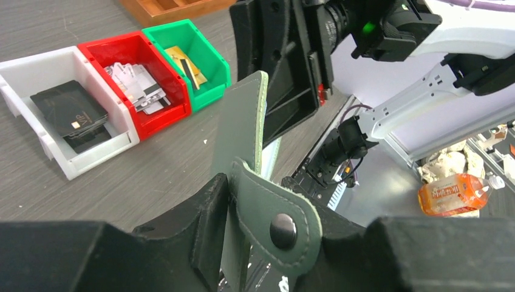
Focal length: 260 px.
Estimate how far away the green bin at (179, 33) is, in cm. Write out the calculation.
Actual size ≈ 18.5 cm
Edges: (169, 23), (217, 99)
Size in the image = √((217 - 169)² + (99 - 23)²) = 90 px
Distance = focal length × actual size / size in the image = 260 × 18.5 / 90 = 53.4 cm
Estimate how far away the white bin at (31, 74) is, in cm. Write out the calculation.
Actual size ≈ 12.7 cm
Edges: (34, 131), (101, 76)
Size in the image = √((101 - 34)² + (131 - 76)²) = 87 px
Distance = focal length × actual size / size in the image = 260 × 12.7 / 87 = 38.0 cm
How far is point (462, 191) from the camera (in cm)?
70.4
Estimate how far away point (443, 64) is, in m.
0.447
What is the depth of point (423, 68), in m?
0.742
